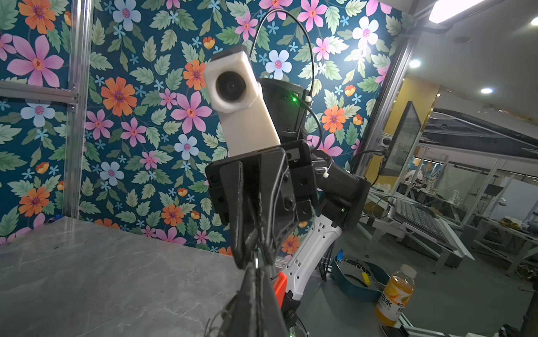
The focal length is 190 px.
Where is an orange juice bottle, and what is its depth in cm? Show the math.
Position in the image: (393, 301)
Opposite edges: (382, 322), (410, 266)
Size in the image = √((410 - 382)² + (322 - 266)²) = 63 px
Real size ≈ 20.4 cm
Depth = focal length × real size / size in the image = 190 × 20.4 / 63 = 61.5 cm
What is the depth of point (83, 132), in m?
0.67
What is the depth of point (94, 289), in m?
0.48
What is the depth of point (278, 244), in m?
0.12
